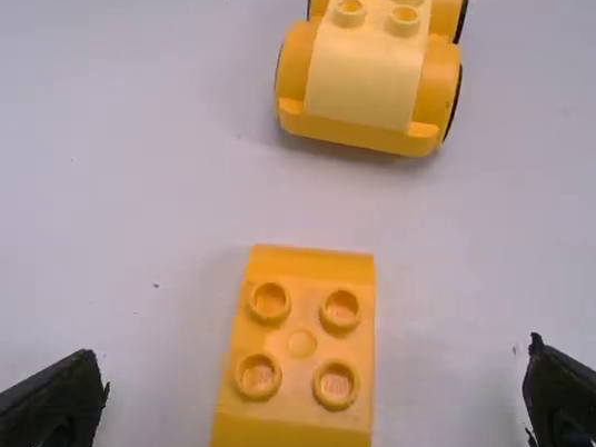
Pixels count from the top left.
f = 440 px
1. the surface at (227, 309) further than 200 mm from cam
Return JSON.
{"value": false}
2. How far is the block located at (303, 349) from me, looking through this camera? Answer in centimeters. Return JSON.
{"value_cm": 9.0}
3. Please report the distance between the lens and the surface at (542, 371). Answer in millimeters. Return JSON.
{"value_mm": 87}
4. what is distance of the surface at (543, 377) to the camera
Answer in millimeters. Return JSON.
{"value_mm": 86}
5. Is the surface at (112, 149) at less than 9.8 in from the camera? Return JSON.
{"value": true}
